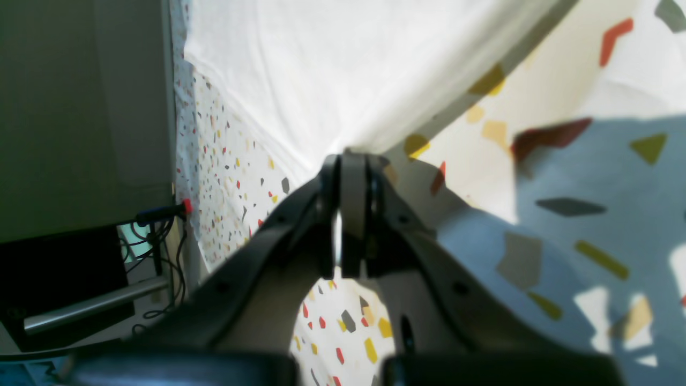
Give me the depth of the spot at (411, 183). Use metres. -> Maybe 0.131 m.
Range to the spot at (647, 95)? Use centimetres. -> It's about 6.9 cm away.
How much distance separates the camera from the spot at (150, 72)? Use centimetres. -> Looks like 55.0 cm.
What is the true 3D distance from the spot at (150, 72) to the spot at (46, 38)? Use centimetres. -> Close to 14.3 cm.
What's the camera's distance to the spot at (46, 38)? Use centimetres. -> It's 44.7 cm away.
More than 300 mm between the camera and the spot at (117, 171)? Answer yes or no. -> Yes
